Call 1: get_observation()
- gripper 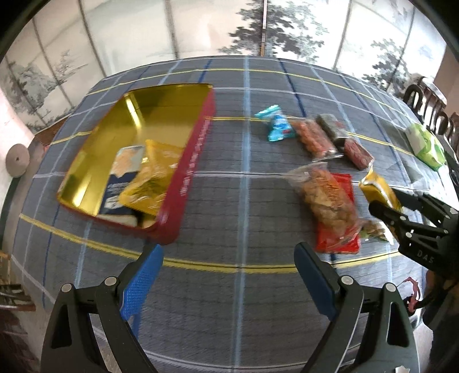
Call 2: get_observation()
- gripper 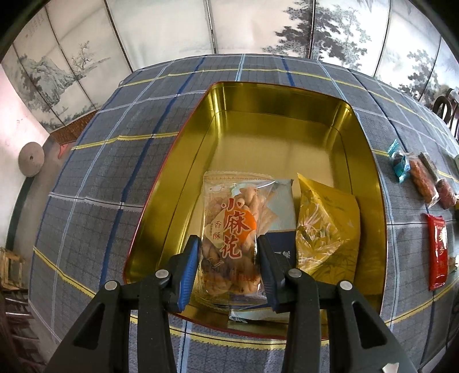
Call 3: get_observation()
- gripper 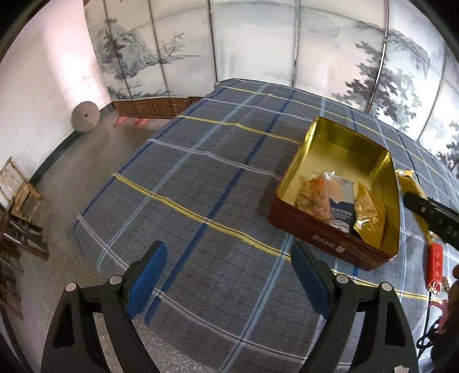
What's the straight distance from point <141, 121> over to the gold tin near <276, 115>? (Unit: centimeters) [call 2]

Just about 21.1 cm.

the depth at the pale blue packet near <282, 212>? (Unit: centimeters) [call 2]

It's 13.7 cm away.

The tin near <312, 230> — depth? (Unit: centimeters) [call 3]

Looks like 17.6 cm.

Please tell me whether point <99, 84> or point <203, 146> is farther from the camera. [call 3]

Point <99, 84> is further.

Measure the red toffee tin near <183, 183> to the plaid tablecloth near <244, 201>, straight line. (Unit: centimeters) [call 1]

~7.0 cm

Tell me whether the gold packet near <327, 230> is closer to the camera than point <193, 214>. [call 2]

yes

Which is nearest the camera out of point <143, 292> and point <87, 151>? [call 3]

Point <143, 292>.

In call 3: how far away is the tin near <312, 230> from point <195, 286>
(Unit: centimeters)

Best guess: 14.4 cm.

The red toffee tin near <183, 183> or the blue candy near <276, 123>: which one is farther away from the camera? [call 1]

My answer is the blue candy.

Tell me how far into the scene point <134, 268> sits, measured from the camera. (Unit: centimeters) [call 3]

7.5 cm from the camera.

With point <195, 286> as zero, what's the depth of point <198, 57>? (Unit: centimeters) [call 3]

It's 73.2 cm farther away.

